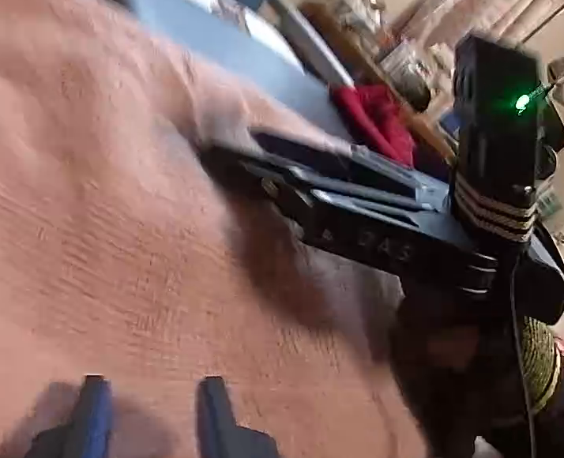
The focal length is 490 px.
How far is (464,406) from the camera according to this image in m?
0.234

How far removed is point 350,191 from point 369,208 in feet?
0.047

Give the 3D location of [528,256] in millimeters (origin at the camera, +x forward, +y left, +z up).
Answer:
(201, -113, -10)

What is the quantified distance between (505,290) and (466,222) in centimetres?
3.6

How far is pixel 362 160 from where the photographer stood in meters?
0.273

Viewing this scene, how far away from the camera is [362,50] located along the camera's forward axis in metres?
1.492

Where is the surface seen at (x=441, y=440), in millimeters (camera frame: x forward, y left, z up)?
(241, -94, -111)

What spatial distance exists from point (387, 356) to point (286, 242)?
0.250 feet

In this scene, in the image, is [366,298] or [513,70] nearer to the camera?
[513,70]

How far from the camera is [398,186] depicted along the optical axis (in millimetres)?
258

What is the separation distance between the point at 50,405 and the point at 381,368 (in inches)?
6.26

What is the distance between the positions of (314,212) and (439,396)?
0.412 ft

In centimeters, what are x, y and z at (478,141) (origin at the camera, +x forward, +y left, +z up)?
(19.4, -8.5, 3.7)

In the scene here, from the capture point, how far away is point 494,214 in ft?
0.652

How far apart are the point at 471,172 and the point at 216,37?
15.04 inches

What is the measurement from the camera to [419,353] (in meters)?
0.231

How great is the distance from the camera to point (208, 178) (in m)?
0.211

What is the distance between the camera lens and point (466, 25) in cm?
166.7

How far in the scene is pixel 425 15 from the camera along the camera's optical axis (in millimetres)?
1740
